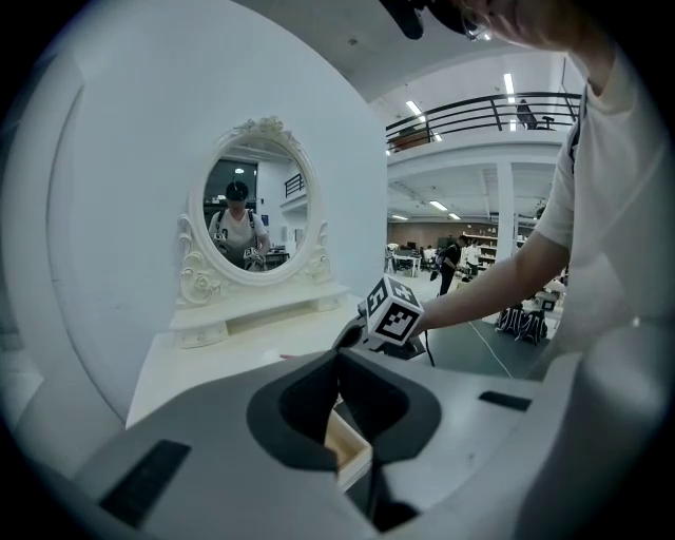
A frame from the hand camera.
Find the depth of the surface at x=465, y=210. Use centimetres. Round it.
About 402cm from the camera.
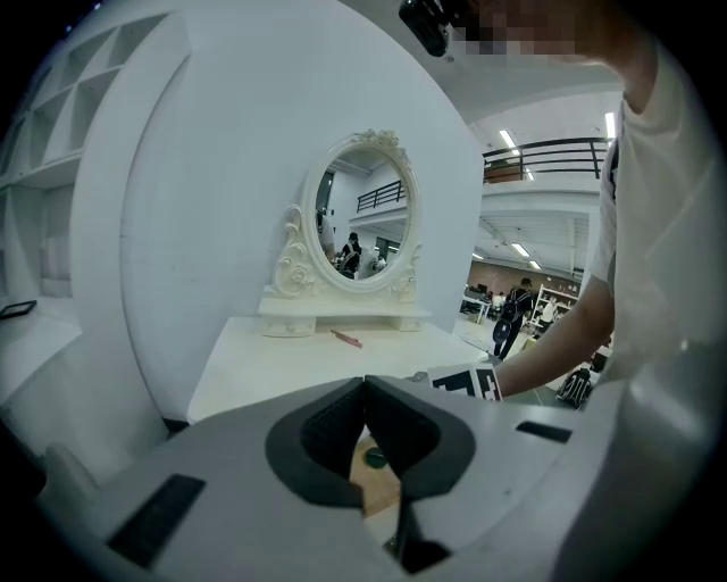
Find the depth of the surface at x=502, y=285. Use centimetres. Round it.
About 416cm from the camera.
